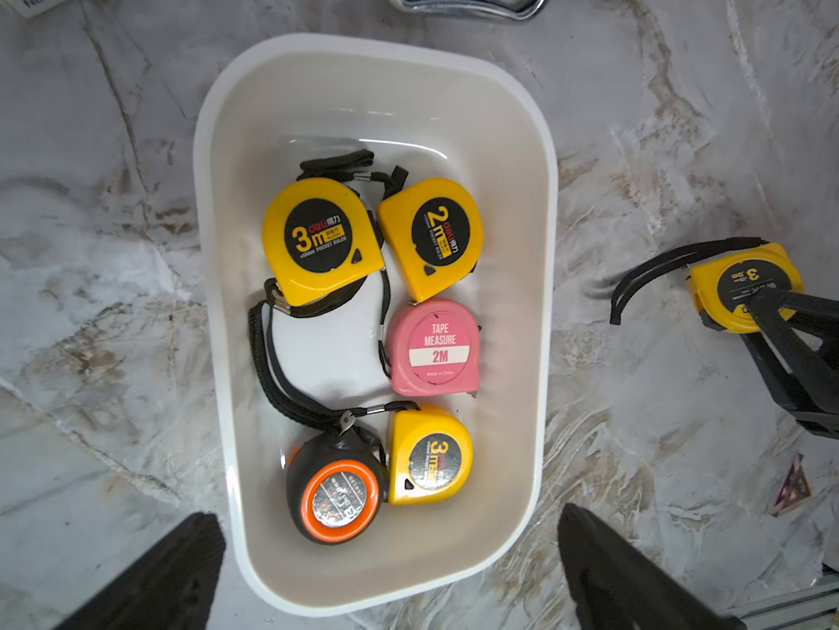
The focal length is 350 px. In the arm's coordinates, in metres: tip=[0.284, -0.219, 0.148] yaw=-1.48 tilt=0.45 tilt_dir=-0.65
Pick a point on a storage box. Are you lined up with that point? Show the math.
Storage box: at (544, 218)
Going straight down, the gripper lands at: (323, 382)
Error right in the image ≈ 0.108 m
Error up in the image ≈ 0.091 m
Image right, in the arm's axes = (cos(yaw), sin(yaw)) = (cos(-1.48), sin(-1.48)) = (0.091, -0.996)
Image up, in the arm's axes = (-sin(yaw), cos(yaw)) = (0.996, 0.091)
Move = error right × image right + error up × image up = 0.108 × (0.091, -0.996) + 0.091 × (0.996, 0.091) = (0.100, -0.099) m
New position = tip + move = (0.284, -0.219) + (0.100, -0.099) = (0.384, -0.318) m
Length of the move = √(0.100² + (-0.099)²) = 0.141 m
Lined up (within 0.02 m)? 0.141 ≥ 0.02, so no
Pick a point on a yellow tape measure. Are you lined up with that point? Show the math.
Yellow tape measure: at (710, 286)
Going straight down, the gripper lands at: (323, 382)
Error right in the image ≈ 0.269 m
Error up in the image ≈ 0.056 m
Image right, in the arm's axes = (cos(yaw), sin(yaw)) = (cos(-1.48), sin(-1.48)) = (0.091, -0.996)
Image up, in the arm's axes = (-sin(yaw), cos(yaw)) = (0.996, 0.091)
Move = error right × image right + error up × image up = 0.269 × (0.091, -0.996) + 0.056 × (0.996, 0.091) = (0.080, -0.263) m
New position = tip + move = (0.284, -0.219) + (0.080, -0.263) = (0.364, -0.482) m
Length of the move = √(0.080² + (-0.263)²) = 0.275 m
Lined up (within 0.02 m)? 0.275 ≥ 0.02, so no
